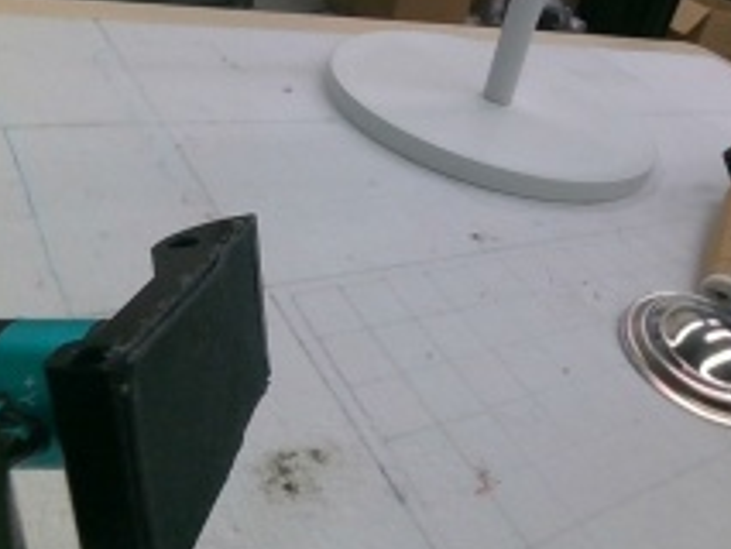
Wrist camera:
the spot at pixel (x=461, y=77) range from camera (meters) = 0.474
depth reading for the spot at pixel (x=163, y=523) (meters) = 0.074
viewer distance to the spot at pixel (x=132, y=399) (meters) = 0.069
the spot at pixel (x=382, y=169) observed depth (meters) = 0.370
